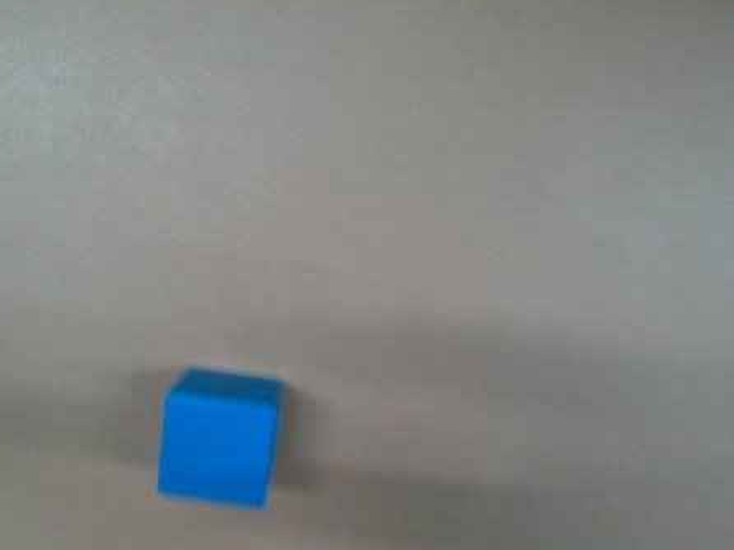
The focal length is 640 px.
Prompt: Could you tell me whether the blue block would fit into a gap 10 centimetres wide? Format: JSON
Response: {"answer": true}

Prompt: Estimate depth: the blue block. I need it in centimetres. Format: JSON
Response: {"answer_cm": 28.4}

